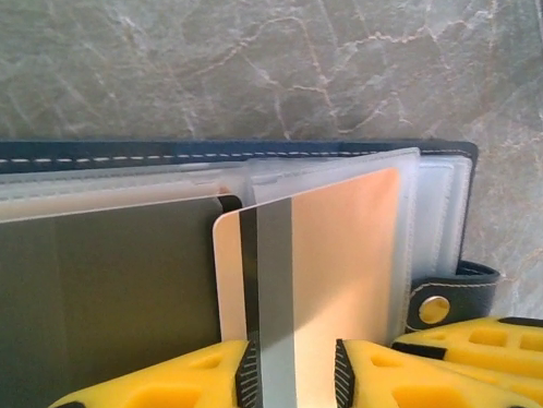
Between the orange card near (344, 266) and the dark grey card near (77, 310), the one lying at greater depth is the orange card.
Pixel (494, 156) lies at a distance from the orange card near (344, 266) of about 3.3 inches.
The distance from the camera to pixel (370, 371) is 2.9 inches.
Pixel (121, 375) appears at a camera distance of 3.1 inches.
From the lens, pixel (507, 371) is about 4.3 inches away.
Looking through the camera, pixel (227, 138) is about 3.6 inches away.
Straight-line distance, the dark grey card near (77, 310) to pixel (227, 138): 1.7 inches.
